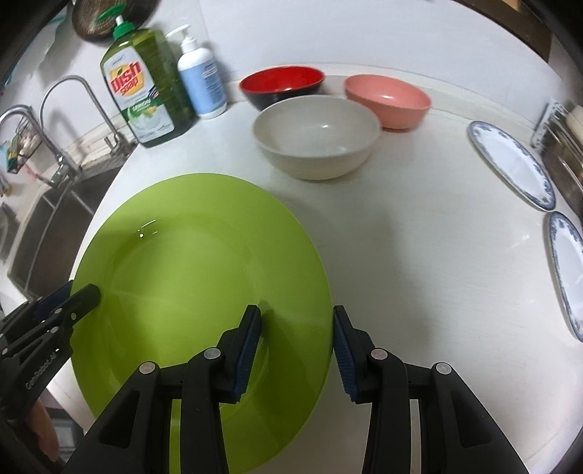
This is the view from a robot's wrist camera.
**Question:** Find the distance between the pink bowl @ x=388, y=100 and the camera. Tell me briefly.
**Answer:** In this image, the depth of the pink bowl @ x=388, y=100 is roughly 0.259 m.

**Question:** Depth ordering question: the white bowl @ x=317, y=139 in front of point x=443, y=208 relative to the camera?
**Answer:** No.

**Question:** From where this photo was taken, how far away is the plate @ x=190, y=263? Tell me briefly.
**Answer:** Along the camera's viewing axis, the plate @ x=190, y=263 is 0.149 m out.

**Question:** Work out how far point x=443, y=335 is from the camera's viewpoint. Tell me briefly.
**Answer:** The distance from the camera to point x=443, y=335 is 0.134 m.

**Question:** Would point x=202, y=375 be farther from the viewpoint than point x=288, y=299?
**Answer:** No.

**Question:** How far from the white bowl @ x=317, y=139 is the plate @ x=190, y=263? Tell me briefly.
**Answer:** The plate @ x=190, y=263 and the white bowl @ x=317, y=139 sit about 0.187 m from each other.

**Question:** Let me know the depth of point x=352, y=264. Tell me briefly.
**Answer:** The estimated depth of point x=352, y=264 from the camera is 0.170 m.

